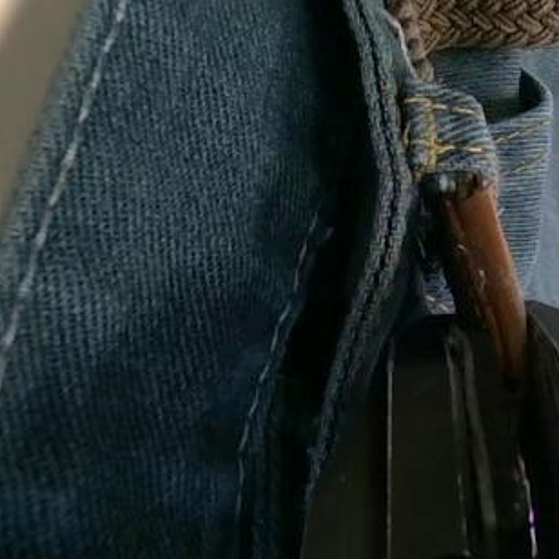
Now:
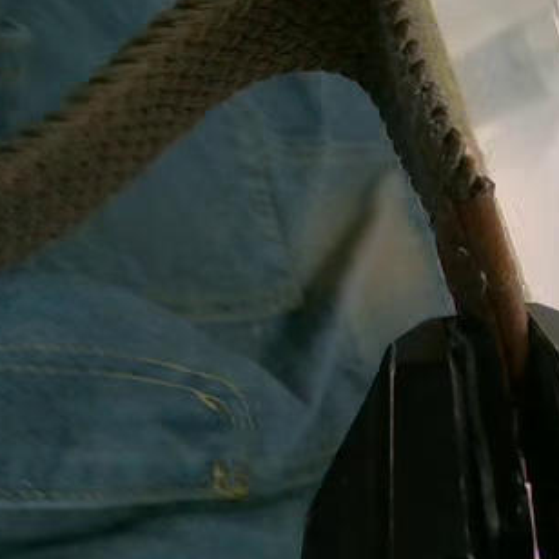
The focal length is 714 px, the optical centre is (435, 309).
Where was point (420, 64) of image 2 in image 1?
moved
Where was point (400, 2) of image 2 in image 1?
moved
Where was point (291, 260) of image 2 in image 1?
out of view
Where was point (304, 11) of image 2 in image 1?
moved
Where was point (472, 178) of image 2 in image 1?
on the gripper
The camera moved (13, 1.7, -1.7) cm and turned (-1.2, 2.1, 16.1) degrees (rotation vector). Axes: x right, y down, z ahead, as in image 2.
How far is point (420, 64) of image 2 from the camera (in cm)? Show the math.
In image 1: it moved, so can't triangulate
Depth by eye ≈ 9.1 cm
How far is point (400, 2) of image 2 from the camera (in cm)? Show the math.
In image 1: it moved, so can't triangulate
Depth by eye ≈ 9.7 cm
